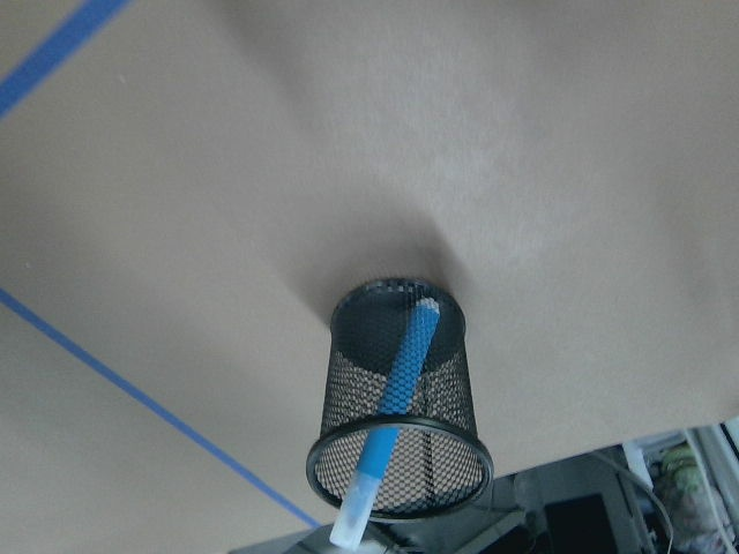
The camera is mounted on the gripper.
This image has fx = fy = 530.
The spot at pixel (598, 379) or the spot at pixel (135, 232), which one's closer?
The spot at pixel (135, 232).
